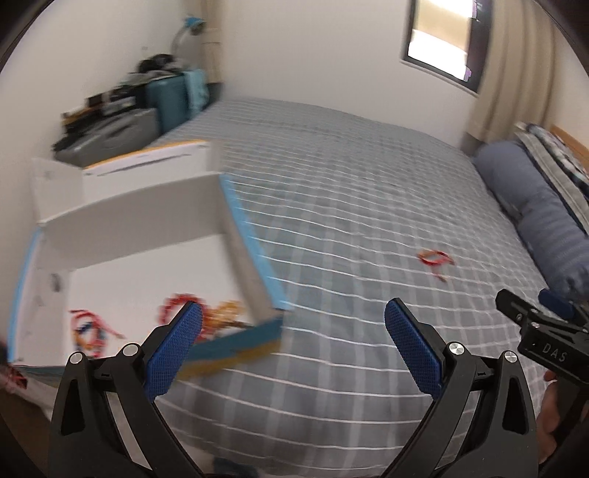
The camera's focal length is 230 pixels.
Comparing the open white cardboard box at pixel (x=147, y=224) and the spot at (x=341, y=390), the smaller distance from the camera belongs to the spot at (x=341, y=390).
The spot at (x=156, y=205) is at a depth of 0.283 m.
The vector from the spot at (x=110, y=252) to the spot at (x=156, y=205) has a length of 0.127 m.
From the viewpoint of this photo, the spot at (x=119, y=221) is 0.265 m away.
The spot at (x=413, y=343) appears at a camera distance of 0.077 m.
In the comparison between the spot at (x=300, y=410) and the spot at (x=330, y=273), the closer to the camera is the spot at (x=300, y=410).
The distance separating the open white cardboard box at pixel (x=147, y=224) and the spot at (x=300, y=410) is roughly 0.328 m.
